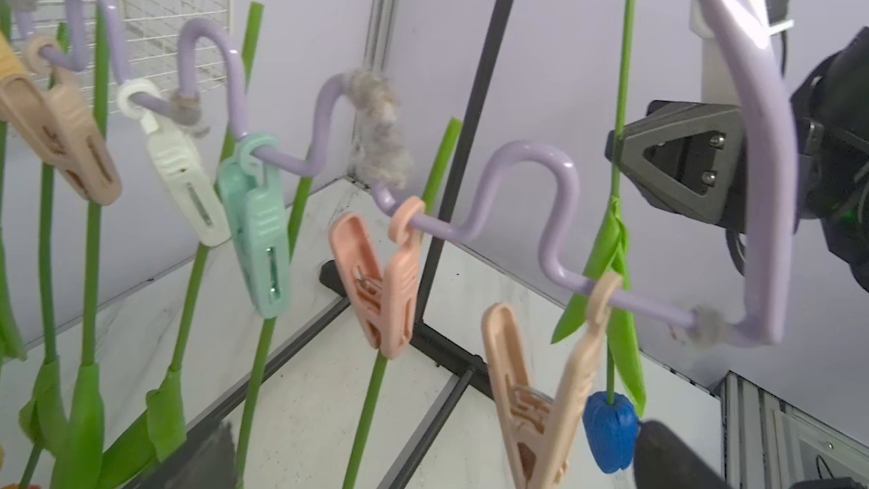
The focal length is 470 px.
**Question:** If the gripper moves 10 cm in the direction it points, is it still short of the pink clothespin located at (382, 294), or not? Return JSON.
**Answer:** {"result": false}

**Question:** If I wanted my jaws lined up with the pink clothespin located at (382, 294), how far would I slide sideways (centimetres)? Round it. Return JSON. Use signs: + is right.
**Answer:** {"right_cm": -2}

